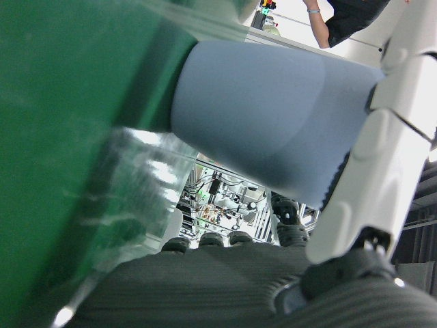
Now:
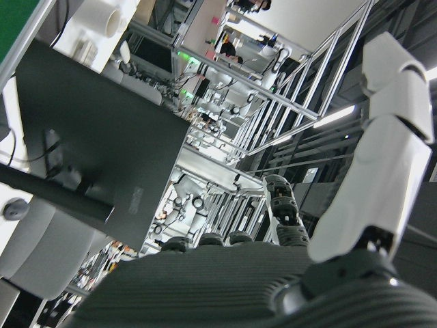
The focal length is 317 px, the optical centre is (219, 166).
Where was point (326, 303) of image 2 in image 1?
on the gripper
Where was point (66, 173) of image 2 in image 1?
out of view
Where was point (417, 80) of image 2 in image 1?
moved
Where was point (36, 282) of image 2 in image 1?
out of view
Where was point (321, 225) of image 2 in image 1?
on the gripper
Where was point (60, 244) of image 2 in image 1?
out of view
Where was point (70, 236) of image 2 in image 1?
out of view
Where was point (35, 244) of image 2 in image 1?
out of view
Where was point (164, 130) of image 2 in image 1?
out of view
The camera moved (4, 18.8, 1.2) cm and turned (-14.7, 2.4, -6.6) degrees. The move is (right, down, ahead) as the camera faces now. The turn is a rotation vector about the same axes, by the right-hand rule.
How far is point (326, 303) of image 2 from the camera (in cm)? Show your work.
Same point in image 1: it moves with the camera, so can't triangulate
Depth ≈ 6.4 cm
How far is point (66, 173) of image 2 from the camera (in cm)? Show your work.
Same point in image 1: out of view, so can't triangulate
Depth ≈ 69.6 cm
